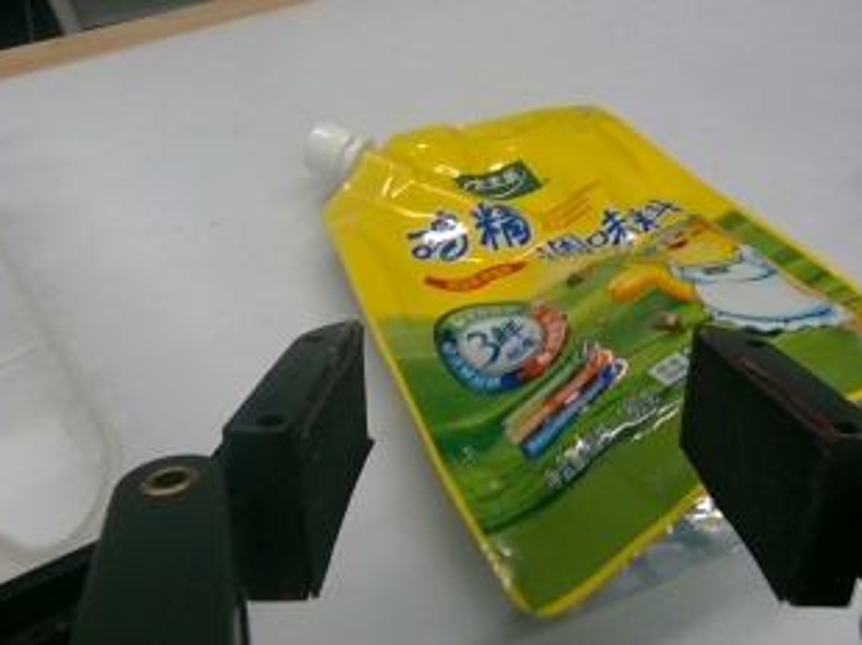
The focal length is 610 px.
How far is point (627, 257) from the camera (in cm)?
19.5
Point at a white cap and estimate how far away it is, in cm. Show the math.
Location: (335, 151)
Endpoints: (325, 179), (345, 130)
Span in pixels = √((345 − 325)² + (179 − 130)²) = 53 px
True span ≈ 2.0 cm
Depth = focal length × true span / span in pixels = 610 × 2.0 / 53 = 23.0 cm
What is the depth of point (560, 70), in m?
0.321
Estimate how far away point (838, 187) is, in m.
0.252
